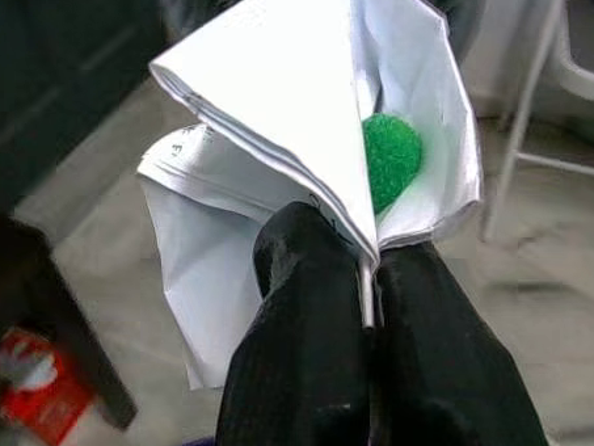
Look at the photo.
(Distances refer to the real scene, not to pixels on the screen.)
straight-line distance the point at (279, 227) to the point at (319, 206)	0.007 metres
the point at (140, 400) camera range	0.874 metres
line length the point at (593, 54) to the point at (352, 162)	0.923 metres
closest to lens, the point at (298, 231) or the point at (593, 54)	the point at (298, 231)
